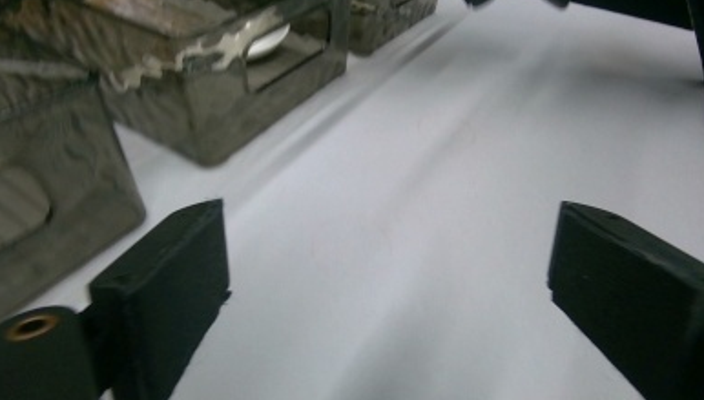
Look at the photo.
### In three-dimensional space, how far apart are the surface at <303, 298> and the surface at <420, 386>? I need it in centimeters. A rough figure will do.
Close to 6 cm.

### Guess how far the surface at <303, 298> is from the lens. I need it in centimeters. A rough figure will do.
The surface at <303, 298> sits about 18 cm away.

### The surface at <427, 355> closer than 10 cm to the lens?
No.

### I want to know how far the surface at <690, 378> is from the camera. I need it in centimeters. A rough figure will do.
Roughly 6 cm from the viewpoint.

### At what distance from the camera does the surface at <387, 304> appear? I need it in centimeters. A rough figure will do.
It's 18 cm away.

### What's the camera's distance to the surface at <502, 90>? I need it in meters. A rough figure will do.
I'd say 0.32 m.

